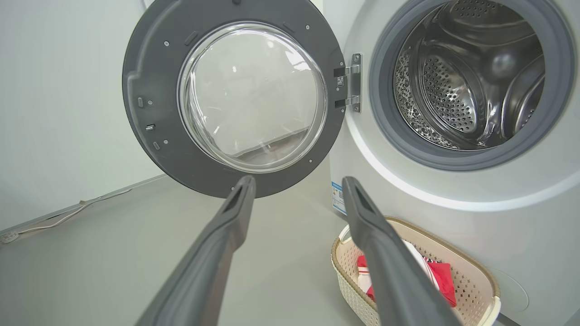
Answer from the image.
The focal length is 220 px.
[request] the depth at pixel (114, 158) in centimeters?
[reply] 102.4
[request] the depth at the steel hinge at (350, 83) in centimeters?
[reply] 54.7
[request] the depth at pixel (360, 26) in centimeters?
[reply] 47.8
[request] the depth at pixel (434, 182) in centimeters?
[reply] 47.6
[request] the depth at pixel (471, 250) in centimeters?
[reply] 44.5
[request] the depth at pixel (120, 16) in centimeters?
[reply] 84.8
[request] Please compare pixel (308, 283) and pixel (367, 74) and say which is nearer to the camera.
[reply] pixel (367, 74)
